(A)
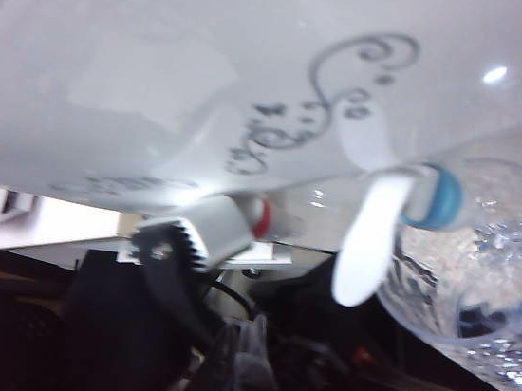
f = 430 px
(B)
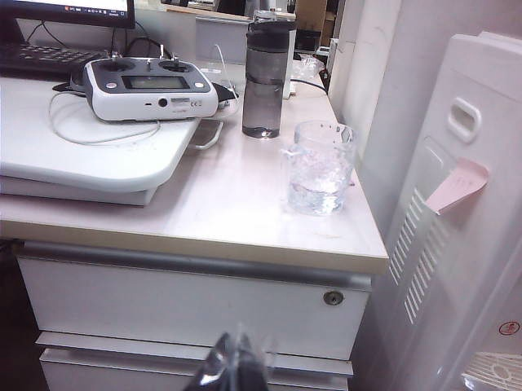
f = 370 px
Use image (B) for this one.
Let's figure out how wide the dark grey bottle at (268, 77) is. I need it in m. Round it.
Approximately 0.07m
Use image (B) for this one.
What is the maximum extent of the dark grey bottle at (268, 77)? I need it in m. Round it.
Approximately 0.19m
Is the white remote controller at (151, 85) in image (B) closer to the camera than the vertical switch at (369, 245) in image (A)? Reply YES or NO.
NO
